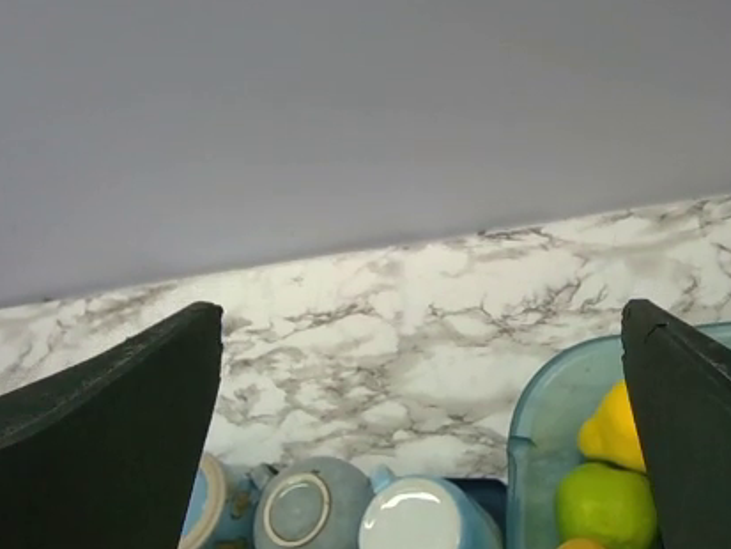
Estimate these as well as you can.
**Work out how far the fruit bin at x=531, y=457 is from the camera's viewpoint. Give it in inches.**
19.4 in

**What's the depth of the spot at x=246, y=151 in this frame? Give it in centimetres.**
68.0 cm

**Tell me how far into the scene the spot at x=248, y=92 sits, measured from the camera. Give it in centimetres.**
62.0 cm

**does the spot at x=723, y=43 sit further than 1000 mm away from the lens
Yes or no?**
no

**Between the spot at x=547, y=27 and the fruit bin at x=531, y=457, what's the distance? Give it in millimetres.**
324 mm

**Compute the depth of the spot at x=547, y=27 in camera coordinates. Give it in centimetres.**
51.9 cm

